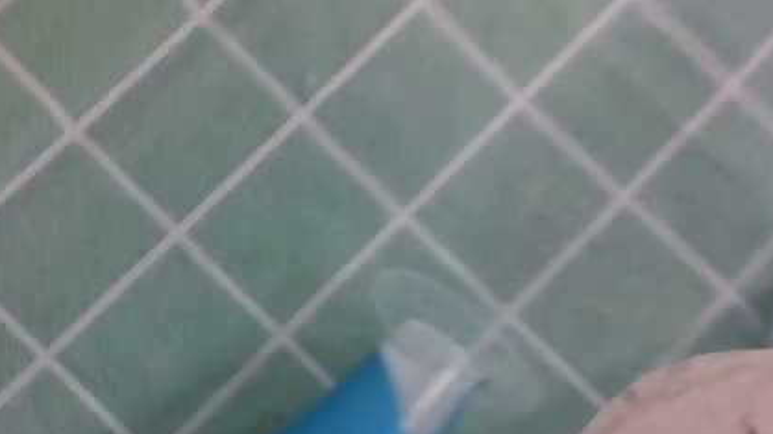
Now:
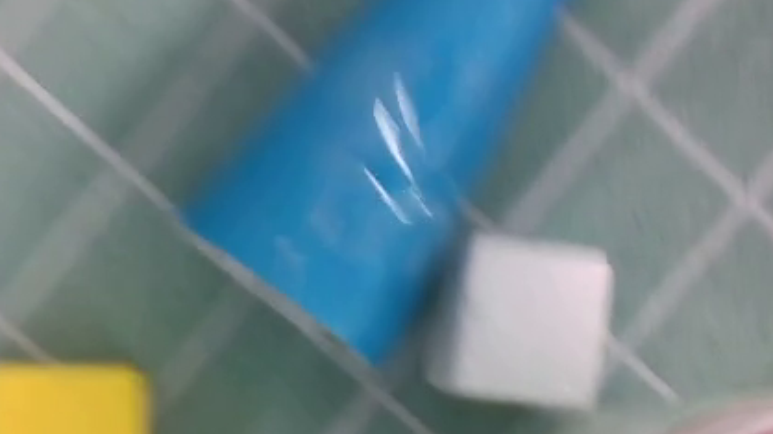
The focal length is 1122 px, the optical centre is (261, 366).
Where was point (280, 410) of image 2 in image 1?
out of view
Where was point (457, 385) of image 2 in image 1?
out of view
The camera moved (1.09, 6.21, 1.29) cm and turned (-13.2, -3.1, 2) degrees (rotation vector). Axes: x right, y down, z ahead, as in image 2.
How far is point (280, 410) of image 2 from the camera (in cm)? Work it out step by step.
In image 1: out of view, so can't triangulate
Depth by eye ≈ 32.4 cm
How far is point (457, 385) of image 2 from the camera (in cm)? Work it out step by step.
In image 1: out of view, so can't triangulate
Depth by eye ≈ 27.5 cm
